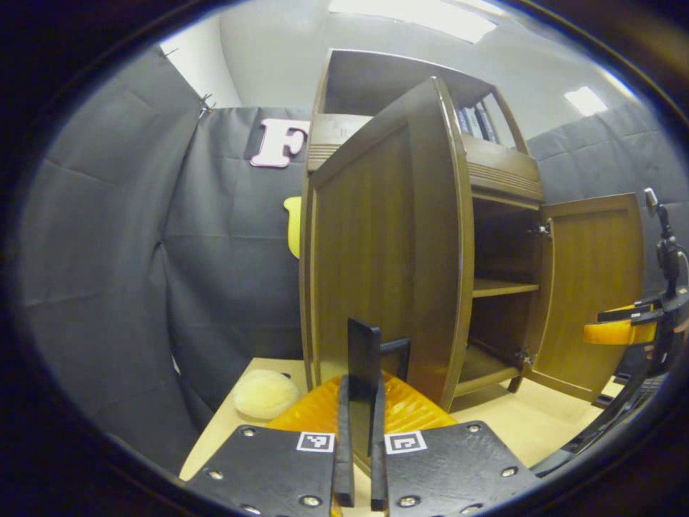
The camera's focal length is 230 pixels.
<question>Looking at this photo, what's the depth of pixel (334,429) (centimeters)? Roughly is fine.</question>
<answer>It's 7 centimeters away.</answer>
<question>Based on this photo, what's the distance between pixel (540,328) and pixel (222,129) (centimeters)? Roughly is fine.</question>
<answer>Estimated: 157 centimeters.</answer>
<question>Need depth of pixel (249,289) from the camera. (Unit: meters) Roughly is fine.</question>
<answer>0.86 meters, roughly.</answer>
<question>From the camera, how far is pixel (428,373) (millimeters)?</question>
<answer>Roughly 125 millimeters.</answer>
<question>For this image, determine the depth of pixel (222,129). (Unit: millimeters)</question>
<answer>I'd estimate 873 millimeters.</answer>
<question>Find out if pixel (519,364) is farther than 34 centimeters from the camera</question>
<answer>yes</answer>
